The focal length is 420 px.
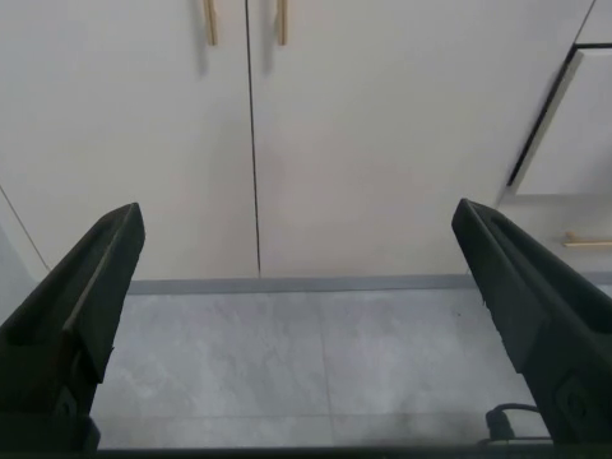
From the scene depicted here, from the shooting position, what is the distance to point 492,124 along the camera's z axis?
65.1 centimetres

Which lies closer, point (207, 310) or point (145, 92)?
point (145, 92)

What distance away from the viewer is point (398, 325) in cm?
92.8

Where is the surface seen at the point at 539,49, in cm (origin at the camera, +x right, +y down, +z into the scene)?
(31.1, -24.1, 57.7)

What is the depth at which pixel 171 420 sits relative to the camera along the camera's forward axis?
0.765 meters

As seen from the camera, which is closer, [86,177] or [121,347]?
[86,177]

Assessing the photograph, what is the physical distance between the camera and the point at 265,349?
87.2 cm

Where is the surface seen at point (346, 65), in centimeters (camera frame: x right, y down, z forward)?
(5.2, -22.0, 55.9)

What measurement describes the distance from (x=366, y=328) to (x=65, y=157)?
67.7 cm

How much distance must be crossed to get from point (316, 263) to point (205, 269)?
0.737 feet

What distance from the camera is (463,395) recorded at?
2.746 ft

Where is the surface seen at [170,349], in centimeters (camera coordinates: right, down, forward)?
(-29.1, 25.7, 85.6)

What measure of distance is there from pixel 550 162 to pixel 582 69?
6.30 inches

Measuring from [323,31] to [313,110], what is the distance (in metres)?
0.109

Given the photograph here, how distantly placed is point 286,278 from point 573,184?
552mm

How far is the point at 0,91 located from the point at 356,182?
0.540 meters

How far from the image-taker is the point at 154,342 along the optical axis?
86.3cm

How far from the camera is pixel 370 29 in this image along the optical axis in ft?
1.741

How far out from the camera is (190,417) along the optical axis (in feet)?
2.532

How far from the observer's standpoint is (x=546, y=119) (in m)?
0.654

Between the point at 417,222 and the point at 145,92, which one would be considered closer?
the point at 145,92
